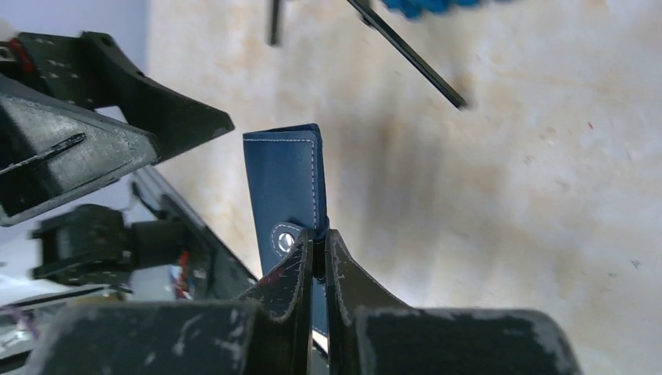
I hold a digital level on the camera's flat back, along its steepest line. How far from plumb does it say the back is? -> approximately 42°
